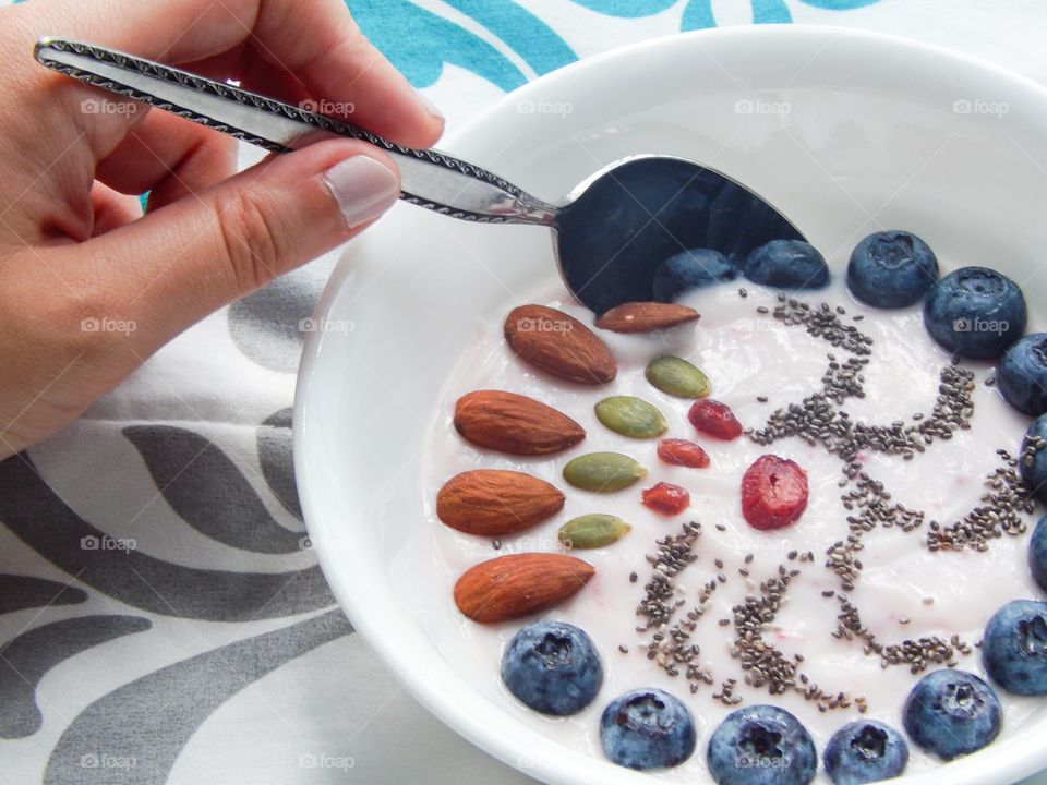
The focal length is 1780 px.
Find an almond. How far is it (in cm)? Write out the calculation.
Position in the image: (519, 586)
Opposite edges: (455, 600), (593, 569)
Size in the image = sqrt((593 - 455)^2 + (600 - 569)^2) = 141 px
True size ≈ 2.2 cm
Distance from the camera = focal length * true size / size in the image = 1780 * 2.2 / 141 = 27.8 cm
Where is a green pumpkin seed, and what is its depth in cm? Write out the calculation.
Position in the image: (603, 471)
Opposite edges: (564, 472), (646, 470)
Size in the image = sqrt((646 - 564)^2 + (472 - 470)^2) = 82 px
True size ≈ 1.3 cm
Distance from the camera = focal length * true size / size in the image = 1780 * 1.3 / 82 = 28.2 cm
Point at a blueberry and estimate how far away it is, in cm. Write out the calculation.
Position in the image: (975, 312)
Opposite edges: (924, 306), (1025, 318)
Size in the image = sqrt((1025 - 924)^2 + (318 - 306)^2) = 102 px
True size ≈ 1.8 cm
Distance from the camera = focal length * true size / size in the image = 1780 * 1.8 / 102 = 31.4 cm
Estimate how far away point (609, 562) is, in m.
0.286
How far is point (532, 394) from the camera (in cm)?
30.7
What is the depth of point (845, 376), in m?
0.305
